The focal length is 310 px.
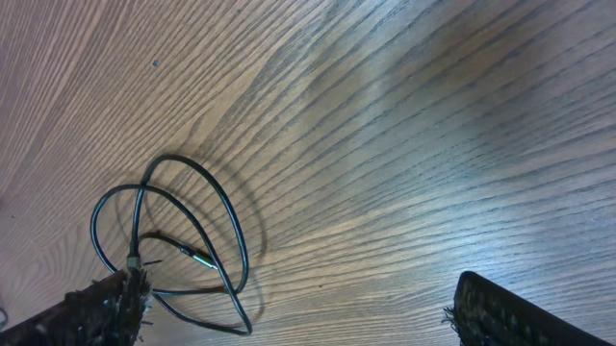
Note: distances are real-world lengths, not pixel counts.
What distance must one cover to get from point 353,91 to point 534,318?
138 millimetres

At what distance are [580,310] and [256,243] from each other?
0.23 metres

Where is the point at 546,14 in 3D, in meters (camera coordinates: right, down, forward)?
(0.104, -0.068, 0.134)

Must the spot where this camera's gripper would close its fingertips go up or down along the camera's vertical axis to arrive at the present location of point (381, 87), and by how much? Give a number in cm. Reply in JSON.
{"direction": "up", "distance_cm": 8.1}

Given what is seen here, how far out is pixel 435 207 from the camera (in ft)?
0.64

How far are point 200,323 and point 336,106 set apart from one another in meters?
0.32

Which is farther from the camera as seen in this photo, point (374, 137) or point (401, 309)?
point (401, 309)

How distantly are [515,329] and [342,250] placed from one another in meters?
0.17

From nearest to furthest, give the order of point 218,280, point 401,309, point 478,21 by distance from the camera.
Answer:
point 478,21, point 401,309, point 218,280

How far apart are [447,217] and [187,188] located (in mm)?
204

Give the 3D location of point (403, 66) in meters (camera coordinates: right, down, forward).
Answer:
(0.052, -0.055, 0.163)

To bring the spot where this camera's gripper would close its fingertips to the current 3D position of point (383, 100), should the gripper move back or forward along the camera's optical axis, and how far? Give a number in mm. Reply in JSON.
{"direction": "forward", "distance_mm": 80}

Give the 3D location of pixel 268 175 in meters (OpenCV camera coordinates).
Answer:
(-0.027, 0.003, 0.229)

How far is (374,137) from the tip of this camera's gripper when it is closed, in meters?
0.12

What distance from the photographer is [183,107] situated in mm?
229

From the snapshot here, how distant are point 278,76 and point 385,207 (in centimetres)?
10.8

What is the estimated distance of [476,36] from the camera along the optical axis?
0.15m

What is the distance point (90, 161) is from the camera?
11.84 inches

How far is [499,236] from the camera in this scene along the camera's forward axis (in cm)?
18.7

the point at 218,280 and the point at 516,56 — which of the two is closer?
the point at 516,56

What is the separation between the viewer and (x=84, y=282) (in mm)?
436

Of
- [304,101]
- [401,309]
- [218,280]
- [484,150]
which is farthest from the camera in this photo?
[218,280]

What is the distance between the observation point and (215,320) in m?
0.35

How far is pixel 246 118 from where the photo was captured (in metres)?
0.21

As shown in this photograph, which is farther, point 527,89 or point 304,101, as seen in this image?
point 304,101

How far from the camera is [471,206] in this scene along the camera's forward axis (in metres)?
0.18

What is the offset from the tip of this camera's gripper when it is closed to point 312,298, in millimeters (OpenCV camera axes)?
(6, 77, 179)
